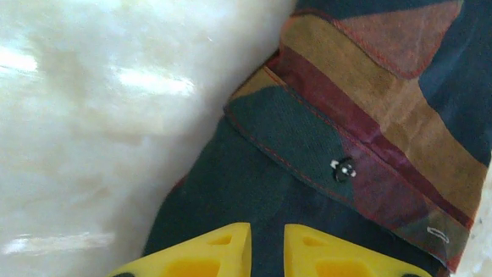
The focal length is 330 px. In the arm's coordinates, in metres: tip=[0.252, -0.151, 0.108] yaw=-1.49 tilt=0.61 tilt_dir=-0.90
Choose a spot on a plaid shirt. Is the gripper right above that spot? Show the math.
Plaid shirt: pixel (384, 83)
Going straight down, the gripper lands at: (197, 180)
Gap right in the picture ≈ 0.083 m
Gap up in the picture ≈ 0.042 m
Picture right, in the arm's axes = (cos(yaw), sin(yaw)) = (cos(-1.49), sin(-1.49)) = (0.081, -0.997)
Picture up, in the arm's axes = (-sin(yaw), cos(yaw)) = (0.997, 0.081)
Move = gap right × picture right + gap up × picture up = 0.083 × (0.081, -0.997) + 0.042 × (0.997, 0.081) = (0.049, -0.079) m
New position = tip + move = (0.252, -0.151) + (0.049, -0.079) = (0.301, -0.230) m
Length of the move = √(0.049² + (-0.079)²) = 0.093 m
Lined up (within 0.02 m)? 0.093 ≥ 0.02, so no
